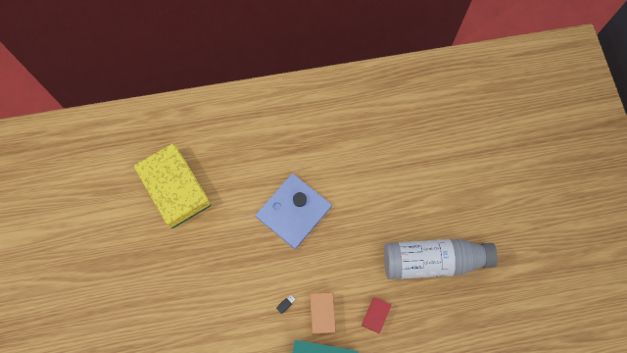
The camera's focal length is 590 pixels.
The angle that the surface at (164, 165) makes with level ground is 0°.
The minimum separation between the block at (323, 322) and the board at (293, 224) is 5.9 centimeters.
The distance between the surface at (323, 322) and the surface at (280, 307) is 5.7 centimeters.
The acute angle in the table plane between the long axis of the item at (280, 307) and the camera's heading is 45°.
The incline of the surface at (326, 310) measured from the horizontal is 0°.
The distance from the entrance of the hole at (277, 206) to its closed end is 0.5 centimeters.
